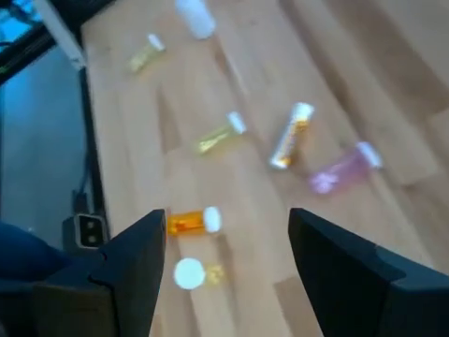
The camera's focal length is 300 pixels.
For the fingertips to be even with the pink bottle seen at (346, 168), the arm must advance 18.1 cm.
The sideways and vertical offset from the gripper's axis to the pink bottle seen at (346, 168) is 12.9 cm right and 4.8 cm down.
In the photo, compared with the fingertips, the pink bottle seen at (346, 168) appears higher.
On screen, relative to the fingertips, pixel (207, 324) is lower.
